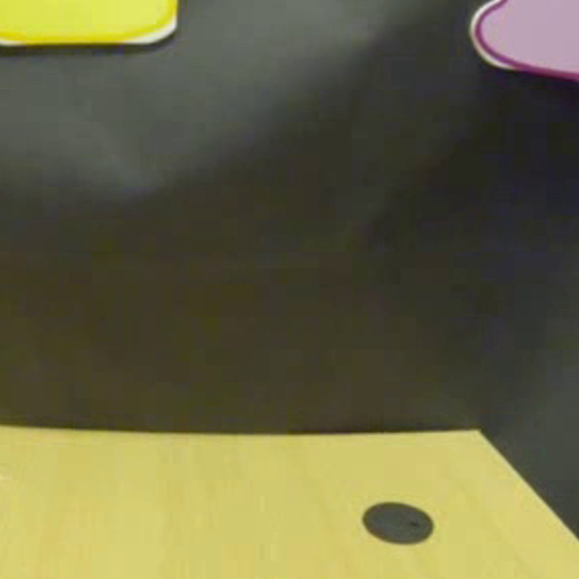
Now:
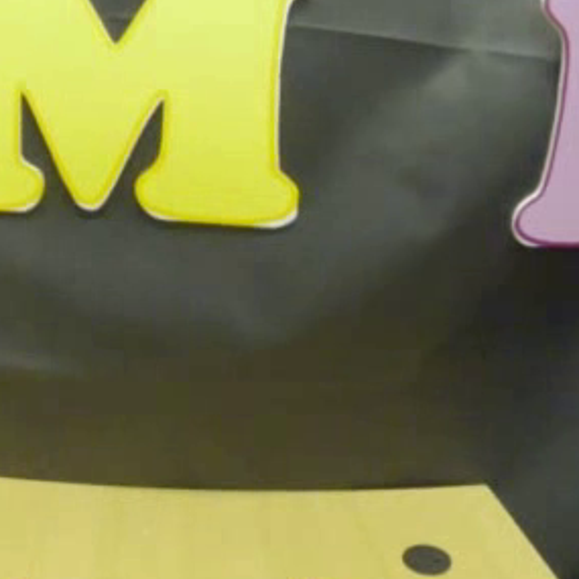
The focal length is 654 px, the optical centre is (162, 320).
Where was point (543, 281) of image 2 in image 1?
[526, 121]
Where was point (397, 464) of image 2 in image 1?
[351, 389]
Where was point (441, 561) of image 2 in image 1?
[418, 526]
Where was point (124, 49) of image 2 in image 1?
out of view
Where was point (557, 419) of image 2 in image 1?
[567, 324]
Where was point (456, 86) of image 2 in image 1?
out of view
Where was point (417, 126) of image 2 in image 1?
out of view
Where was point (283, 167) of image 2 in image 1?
out of view
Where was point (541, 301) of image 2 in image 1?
[527, 150]
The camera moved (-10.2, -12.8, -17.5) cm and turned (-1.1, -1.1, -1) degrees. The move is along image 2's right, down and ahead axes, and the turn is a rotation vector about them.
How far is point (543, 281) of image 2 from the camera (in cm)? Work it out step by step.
Same point in image 1: (526, 121)
Lens distortion: too large to triangulate
Depth by eye ≈ 58.6 cm
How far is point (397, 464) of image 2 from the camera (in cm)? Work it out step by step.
Same point in image 1: (351, 389)
Lens distortion: too large to triangulate
Depth by eye ≈ 70.0 cm
